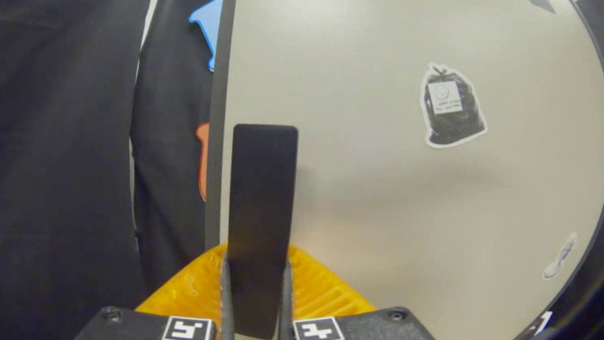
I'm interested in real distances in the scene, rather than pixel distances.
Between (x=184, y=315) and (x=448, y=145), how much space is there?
0.171 metres

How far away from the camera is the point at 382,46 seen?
0.155 meters

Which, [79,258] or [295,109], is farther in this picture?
[79,258]

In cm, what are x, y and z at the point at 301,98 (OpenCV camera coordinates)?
(0.1, -5.5, 17.2)

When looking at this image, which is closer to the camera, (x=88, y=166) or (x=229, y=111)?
(x=229, y=111)

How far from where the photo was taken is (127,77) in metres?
0.681

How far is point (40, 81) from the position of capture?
41.6 cm

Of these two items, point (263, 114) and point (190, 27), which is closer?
point (263, 114)

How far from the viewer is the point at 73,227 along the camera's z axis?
21.49 inches

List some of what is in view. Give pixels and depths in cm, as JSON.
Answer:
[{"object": "black vertical handle", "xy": [261, 217], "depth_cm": 12.6}]

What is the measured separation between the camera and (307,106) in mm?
171

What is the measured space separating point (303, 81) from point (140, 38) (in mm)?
902

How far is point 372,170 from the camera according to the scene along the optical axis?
160mm

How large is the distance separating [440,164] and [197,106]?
70.8cm

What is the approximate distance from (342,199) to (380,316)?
0.097m

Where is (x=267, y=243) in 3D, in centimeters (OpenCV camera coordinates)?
(-1.6, 4.2, 12.6)

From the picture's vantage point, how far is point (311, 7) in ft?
0.551

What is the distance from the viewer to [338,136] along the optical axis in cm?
16.5
